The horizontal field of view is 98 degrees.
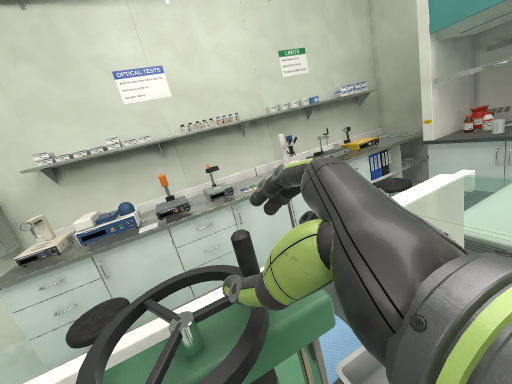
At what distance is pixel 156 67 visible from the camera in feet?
7.321

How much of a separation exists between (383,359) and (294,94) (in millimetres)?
3132

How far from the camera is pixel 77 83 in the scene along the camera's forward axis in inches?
79.21

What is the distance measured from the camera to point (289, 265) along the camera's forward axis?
0.328ft

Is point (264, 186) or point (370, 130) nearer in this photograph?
point (264, 186)

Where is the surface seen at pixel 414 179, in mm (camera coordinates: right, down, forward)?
(2290, -181, 3208)

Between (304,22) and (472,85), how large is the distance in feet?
6.559

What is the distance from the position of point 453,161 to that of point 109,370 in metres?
2.865

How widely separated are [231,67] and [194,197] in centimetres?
152.6

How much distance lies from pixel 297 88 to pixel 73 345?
3126mm

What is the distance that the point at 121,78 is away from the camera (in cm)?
213.2

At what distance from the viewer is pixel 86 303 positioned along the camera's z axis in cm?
162.1

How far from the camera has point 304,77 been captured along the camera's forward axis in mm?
2893

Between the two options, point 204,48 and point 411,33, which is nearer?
point 204,48

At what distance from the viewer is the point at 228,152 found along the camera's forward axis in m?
2.645

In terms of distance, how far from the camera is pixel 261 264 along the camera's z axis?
215.4 centimetres

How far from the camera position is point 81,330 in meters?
1.229

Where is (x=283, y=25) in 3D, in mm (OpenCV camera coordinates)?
(332, -2011, 2682)

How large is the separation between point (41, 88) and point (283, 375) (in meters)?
2.732

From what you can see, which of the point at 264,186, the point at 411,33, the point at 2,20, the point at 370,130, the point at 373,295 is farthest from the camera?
the point at 370,130

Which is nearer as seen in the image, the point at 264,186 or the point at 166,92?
the point at 264,186

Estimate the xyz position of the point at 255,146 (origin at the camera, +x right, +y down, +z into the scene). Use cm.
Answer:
(-0.6, -56.7, 276.7)

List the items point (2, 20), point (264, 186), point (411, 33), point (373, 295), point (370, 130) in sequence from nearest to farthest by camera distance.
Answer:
point (373, 295) → point (264, 186) → point (2, 20) → point (411, 33) → point (370, 130)
